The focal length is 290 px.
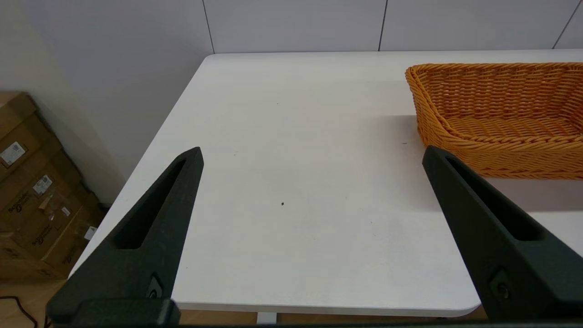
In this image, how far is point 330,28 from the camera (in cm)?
66.0

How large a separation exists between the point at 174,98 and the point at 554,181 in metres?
0.81

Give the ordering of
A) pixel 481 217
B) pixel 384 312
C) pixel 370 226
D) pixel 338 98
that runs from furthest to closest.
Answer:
1. pixel 338 98
2. pixel 370 226
3. pixel 384 312
4. pixel 481 217

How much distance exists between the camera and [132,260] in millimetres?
69

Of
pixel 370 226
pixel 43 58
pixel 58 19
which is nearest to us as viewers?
pixel 370 226

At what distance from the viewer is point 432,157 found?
11.6 cm

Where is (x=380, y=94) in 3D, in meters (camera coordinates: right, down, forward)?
(0.159, -0.139, 0.556)

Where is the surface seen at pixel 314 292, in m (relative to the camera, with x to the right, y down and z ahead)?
(0.018, 0.122, 0.288)

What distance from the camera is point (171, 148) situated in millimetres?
450

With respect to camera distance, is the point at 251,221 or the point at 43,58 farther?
the point at 43,58

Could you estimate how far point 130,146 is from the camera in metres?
0.91

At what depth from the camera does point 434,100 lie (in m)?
0.47

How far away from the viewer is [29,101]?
2.673ft

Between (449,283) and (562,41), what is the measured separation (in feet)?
2.39

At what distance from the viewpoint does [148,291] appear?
70mm

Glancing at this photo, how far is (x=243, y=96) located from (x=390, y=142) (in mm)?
281

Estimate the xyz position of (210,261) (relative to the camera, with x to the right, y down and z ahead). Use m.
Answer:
(-0.092, 0.100, 0.314)

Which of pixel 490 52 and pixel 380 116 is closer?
pixel 380 116

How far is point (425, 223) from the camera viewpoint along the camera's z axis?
0.34 metres

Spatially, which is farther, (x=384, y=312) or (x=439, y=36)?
(x=439, y=36)

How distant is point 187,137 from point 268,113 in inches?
5.58

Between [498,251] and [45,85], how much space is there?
1.03m

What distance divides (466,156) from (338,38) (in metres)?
0.46
